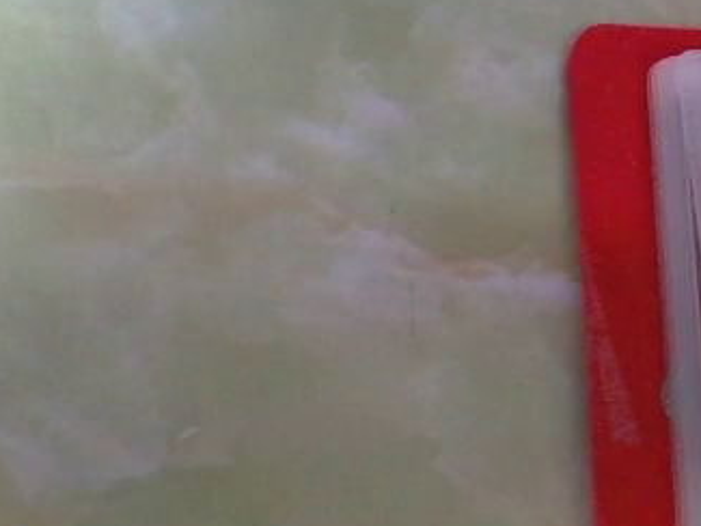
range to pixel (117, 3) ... 4.6 inches
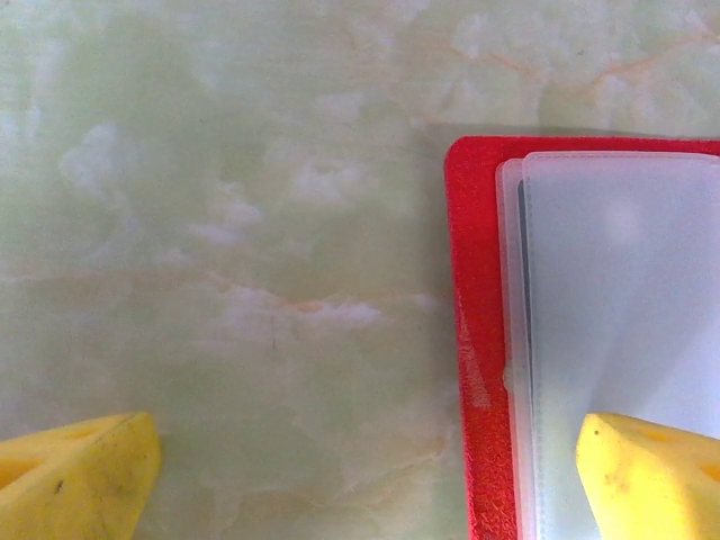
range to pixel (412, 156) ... 4.2 inches
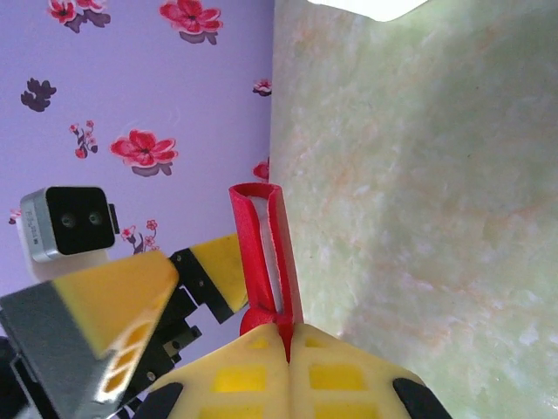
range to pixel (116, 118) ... 24.7 inches
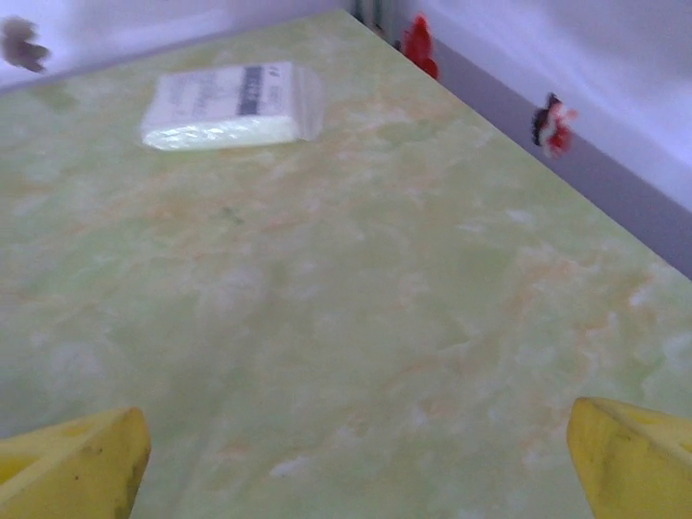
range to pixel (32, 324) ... 8.0 inches
